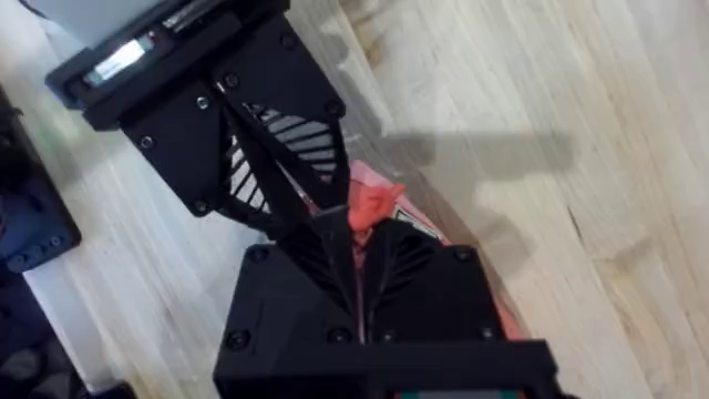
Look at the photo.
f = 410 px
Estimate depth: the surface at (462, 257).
The depth at the surface at (462, 257) is 159 mm.
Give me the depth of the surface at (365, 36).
From the lens, the surface at (365, 36) is about 308 mm away.
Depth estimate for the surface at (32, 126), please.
The distance between the lens and the surface at (32, 126) is 344 mm.
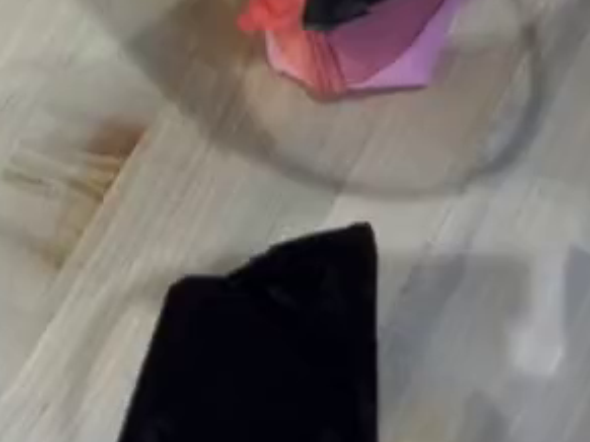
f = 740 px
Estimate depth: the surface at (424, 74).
The depth at the surface at (424, 74) is 323 mm.
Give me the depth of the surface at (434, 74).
From the lens, the surface at (434, 74) is about 343 mm away.
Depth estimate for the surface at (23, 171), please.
The distance between the lens and the surface at (23, 171) is 344 mm.
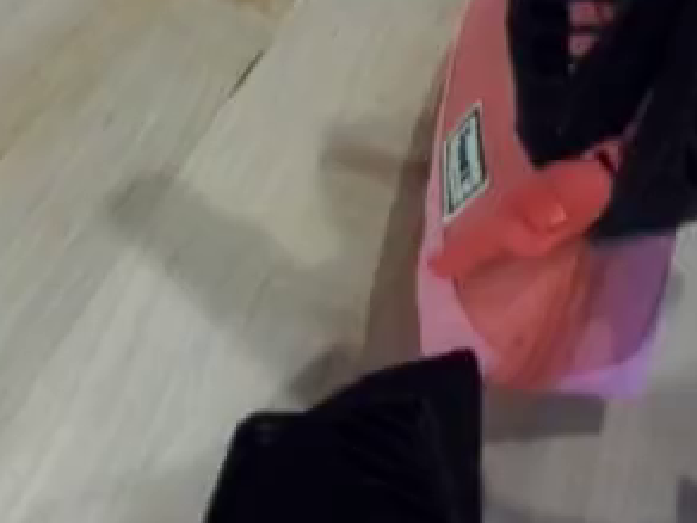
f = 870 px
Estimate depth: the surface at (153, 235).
The depth at the surface at (153, 235) is 328 mm.
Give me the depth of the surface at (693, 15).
From the lens, the surface at (693, 15) is about 166 mm away.
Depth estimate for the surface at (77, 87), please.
The distance between the lens and the surface at (77, 87) is 362 mm.
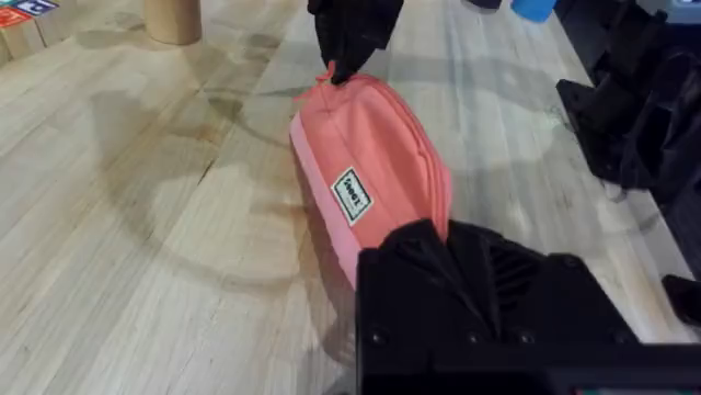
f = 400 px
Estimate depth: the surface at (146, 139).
The depth at the surface at (146, 139) is 333 mm.
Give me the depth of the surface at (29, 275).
From the lens, the surface at (29, 275) is about 241 mm away.
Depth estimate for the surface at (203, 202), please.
The distance between the lens and the surface at (203, 202) is 304 mm.
